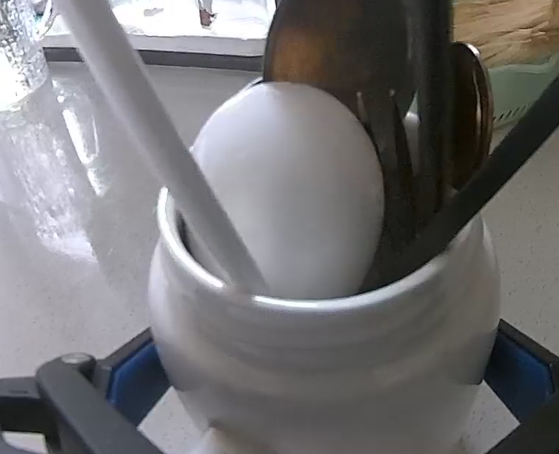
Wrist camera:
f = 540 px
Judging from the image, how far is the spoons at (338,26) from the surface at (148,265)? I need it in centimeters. Approximately 20.8cm.
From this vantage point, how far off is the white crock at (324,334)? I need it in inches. Approximately 3.2in.
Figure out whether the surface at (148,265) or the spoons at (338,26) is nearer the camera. The spoons at (338,26).
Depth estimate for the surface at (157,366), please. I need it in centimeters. Approximately 10.7cm.
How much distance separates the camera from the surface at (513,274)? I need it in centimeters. Approximately 23.8cm.
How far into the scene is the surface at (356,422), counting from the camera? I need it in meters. Approximately 0.089m.
